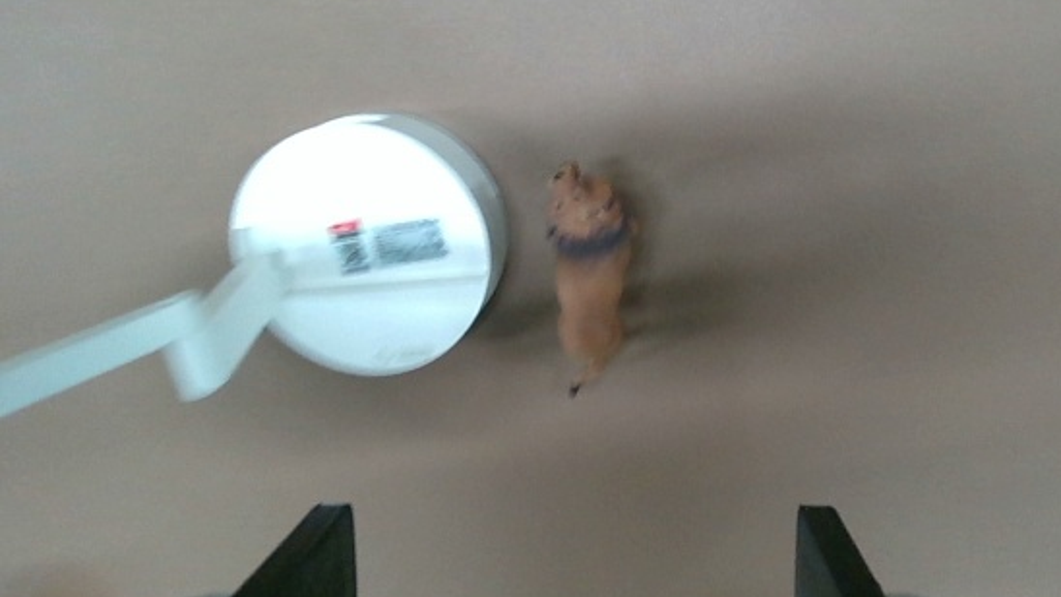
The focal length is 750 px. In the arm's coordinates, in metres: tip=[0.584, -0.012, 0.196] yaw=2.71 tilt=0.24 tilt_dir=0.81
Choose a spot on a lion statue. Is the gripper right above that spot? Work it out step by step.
Lion statue: at (589, 276)
Where the gripper would land: (636, 236)
Gap right in the image ≈ -0.016 m
Gap up in the image ≈ 0.001 m
Image right, in the arm's axes = (cos(yaw), sin(yaw)) = (cos(2.71), sin(2.71)) = (-0.908, 0.418)
Image up, in the arm's axes = (-sin(yaw), cos(yaw)) = (-0.418, -0.908)
Move = gap right × image right + gap up × image up = -0.016 × (-0.908, 0.418) + 0.001 × (-0.418, -0.908) = (0.014, -0.008) m
New position = tip + move = (0.584, -0.012) + (0.014, -0.008) = (0.598, -0.020) m
Distance to move = √(0.014² + (-0.008)²) = 0.016 m
Lined up (within 0.02 m)? 0.016 < 0.02, so yes
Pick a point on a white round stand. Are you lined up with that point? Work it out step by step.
White round stand: at (366, 245)
Where the gripper would land: (636, 236)
Gap right in the image ≈ -0.122 m
Gap up in the image ≈ 0.003 m
Image right, in the arm's axes = (cos(yaw), sin(yaw)) = (cos(2.71), sin(2.71)) = (-0.908, 0.418)
Image up, in the arm's axes = (-sin(yaw), cos(yaw)) = (-0.418, -0.908)
Move = gap right × image right + gap up × image up = -0.122 × (-0.908, 0.418) + 0.003 × (-0.418, -0.908) = (0.110, -0.054) m
New position = tip + move = (0.584, -0.012) + (0.110, -0.054) = (0.694, -0.066) m
Distance to move = √(0.110² + (-0.054)²) = 0.123 m
Lined up (within 0.02 m)? 0.123 ≥ 0.02, so no
